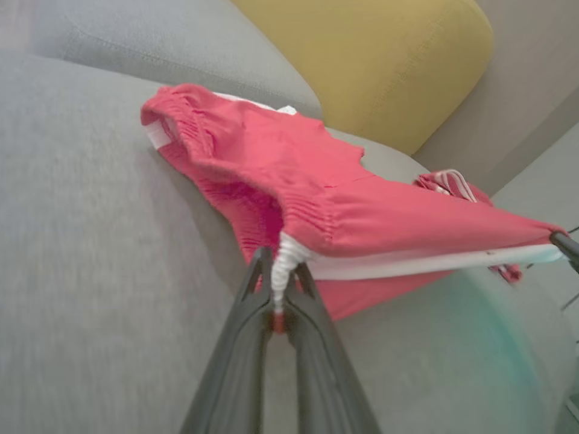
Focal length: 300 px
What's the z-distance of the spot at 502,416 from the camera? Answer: approximately 219 mm
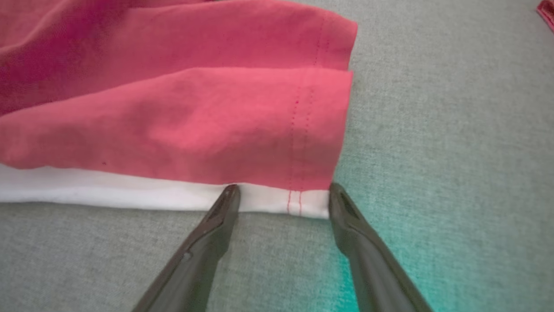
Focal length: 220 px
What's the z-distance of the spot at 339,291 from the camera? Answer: approximately 84 mm
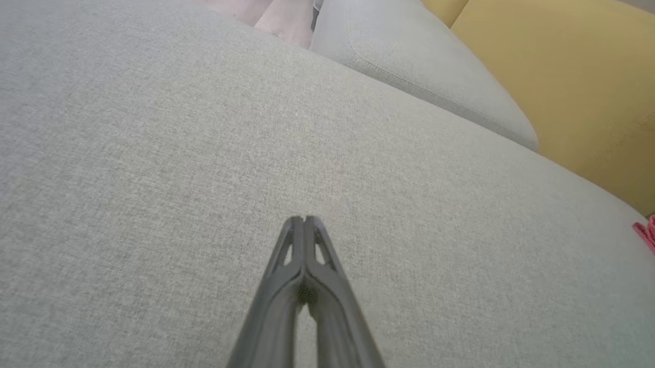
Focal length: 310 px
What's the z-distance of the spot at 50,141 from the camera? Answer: approximately 157 mm
